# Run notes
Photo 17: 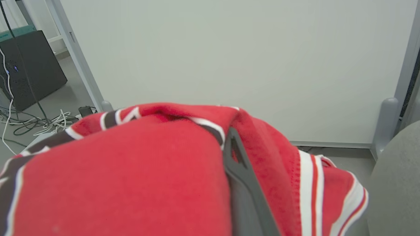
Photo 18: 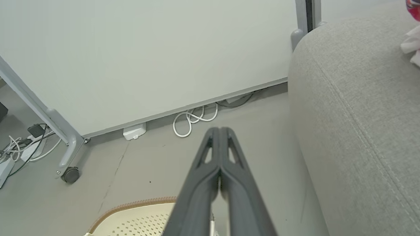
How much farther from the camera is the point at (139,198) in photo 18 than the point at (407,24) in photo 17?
23.2cm.
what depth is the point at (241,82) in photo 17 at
68.5cm.
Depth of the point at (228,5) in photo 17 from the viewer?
57.8cm.
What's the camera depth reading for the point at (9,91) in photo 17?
150.6cm.
